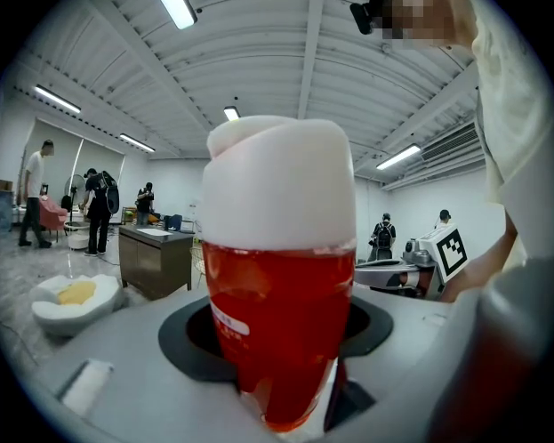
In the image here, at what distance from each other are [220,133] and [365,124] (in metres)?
2.71

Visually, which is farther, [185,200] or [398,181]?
[185,200]

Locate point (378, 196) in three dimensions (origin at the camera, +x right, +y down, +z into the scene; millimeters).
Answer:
(3095, -774, 3516)

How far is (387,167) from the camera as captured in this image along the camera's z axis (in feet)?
8.96

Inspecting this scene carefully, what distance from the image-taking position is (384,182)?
329.3 cm

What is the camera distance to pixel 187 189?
362.2 cm

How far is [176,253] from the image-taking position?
109.1cm

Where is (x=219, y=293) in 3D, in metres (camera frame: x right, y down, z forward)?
(-0.029, 0.036, 0.060)

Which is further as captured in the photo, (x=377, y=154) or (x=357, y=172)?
(x=357, y=172)

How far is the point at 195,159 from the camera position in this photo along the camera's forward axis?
11.994 feet

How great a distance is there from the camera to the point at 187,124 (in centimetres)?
222.2

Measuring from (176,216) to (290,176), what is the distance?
371.5cm

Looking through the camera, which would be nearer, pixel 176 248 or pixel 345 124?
pixel 176 248

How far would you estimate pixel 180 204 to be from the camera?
3.60 meters

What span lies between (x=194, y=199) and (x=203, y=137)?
5.923 feet

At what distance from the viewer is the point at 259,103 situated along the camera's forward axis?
1682 millimetres

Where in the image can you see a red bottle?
(280, 324)

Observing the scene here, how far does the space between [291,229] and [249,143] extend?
0.04 meters
